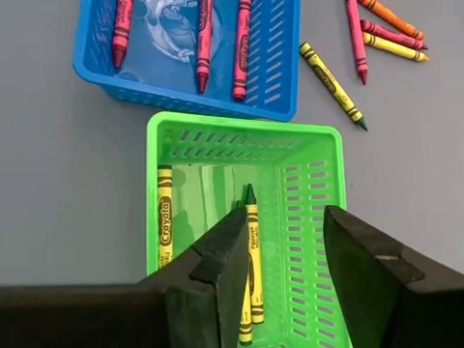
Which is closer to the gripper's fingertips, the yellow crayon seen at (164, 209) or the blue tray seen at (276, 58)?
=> the yellow crayon
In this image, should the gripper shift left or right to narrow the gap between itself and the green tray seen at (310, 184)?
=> right
